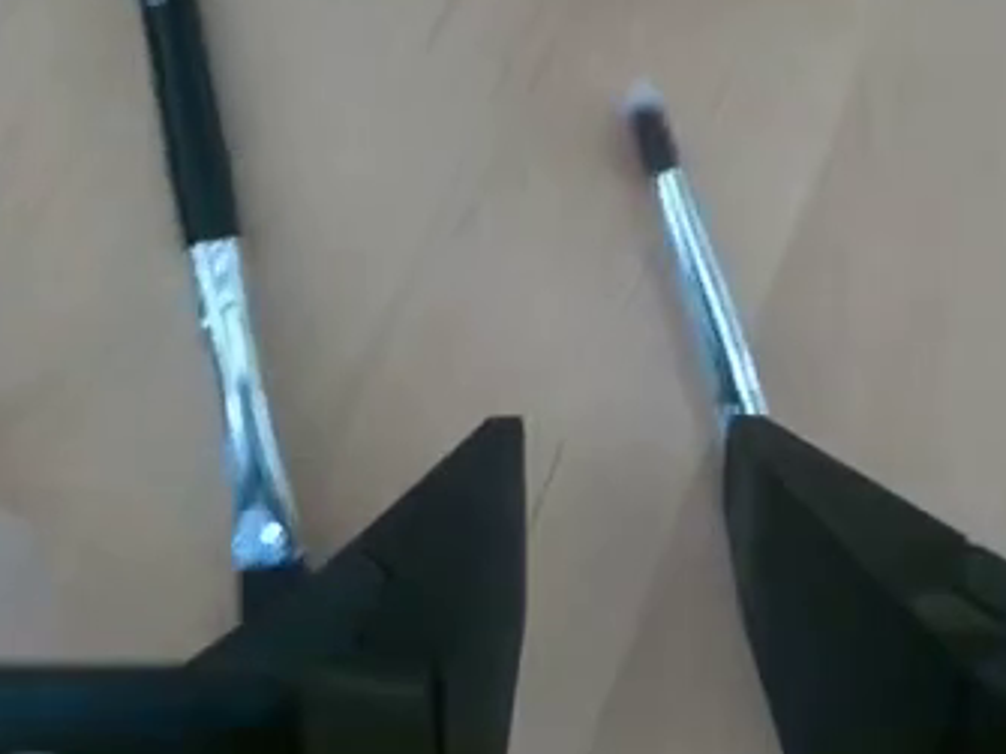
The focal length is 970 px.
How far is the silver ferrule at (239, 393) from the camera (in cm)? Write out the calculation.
True size ≈ 4.3 cm
Opposite edges: (215, 242), (268, 565)
Size in the image = √((268 − 215)² + (565 − 242)²) = 327 px
Depth = focal length × true size / size in the image = 970 × 4.3 / 327 = 12.8 cm
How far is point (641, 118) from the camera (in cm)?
14.6
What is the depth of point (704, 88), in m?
0.149
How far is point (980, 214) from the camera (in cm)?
15.3
